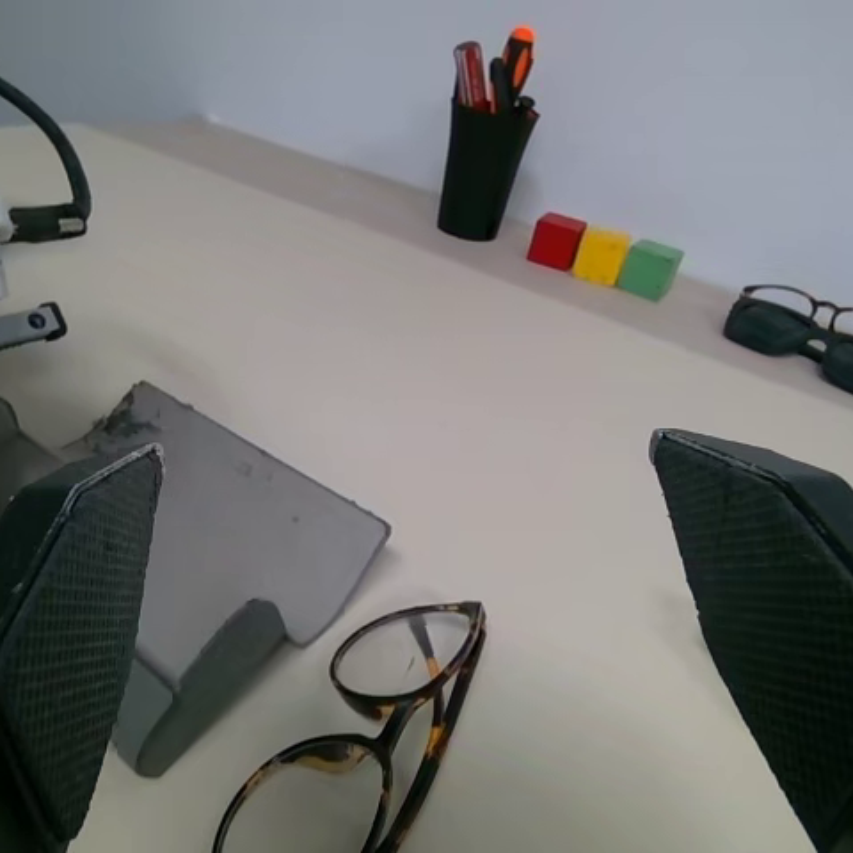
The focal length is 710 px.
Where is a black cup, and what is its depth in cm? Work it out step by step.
Pixel: (473, 194)
Edges: (477, 238), (494, 113)
Span in pixels = √((494 - 477)² + (238 - 113)²) = 126 px
Actual span ≈ 11.5 cm
Distance = focal length × actual span / span in pixels = 710 × 11.5 / 126 = 64.8 cm
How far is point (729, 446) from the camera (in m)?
0.087
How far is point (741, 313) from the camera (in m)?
0.573
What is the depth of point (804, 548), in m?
0.069
